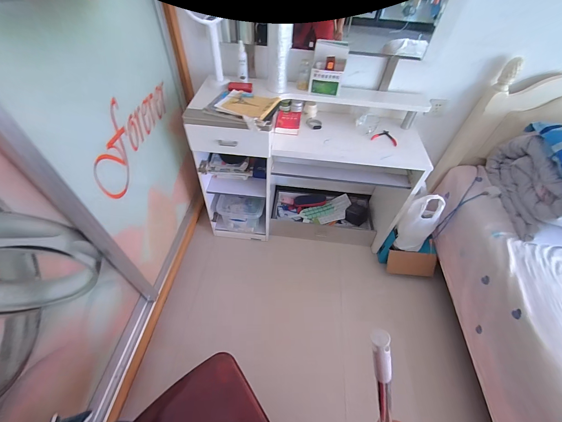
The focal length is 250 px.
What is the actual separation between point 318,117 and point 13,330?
1.308 meters

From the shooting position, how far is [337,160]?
1.143 meters

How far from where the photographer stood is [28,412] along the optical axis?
69.5cm

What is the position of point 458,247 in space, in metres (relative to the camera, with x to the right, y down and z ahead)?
(0.908, 0.189, 1.299)

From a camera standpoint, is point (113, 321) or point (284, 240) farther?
point (284, 240)

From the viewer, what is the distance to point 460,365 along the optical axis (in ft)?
4.097

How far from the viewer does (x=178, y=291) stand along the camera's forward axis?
4.712 feet

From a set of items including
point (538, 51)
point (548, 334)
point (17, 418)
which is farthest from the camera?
point (538, 51)

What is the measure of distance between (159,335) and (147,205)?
72.0 centimetres

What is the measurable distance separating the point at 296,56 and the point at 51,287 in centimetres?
123.4

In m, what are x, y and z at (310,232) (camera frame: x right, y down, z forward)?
(0.190, 0.137, 1.652)

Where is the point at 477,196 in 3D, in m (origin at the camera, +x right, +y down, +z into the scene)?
(0.997, -0.075, 1.287)

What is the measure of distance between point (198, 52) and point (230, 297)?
1.329 metres

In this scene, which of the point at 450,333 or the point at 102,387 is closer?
the point at 102,387

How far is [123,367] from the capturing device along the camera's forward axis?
1059 mm

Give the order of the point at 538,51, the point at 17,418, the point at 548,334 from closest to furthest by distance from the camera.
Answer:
the point at 17,418
the point at 548,334
the point at 538,51

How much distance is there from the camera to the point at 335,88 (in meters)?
1.158

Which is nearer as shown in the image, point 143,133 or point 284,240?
point 143,133

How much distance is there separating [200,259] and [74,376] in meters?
0.773

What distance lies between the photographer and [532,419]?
0.861 metres

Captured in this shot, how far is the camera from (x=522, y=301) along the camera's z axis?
0.956m

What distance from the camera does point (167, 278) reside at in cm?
135.2

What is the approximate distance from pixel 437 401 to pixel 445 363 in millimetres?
192
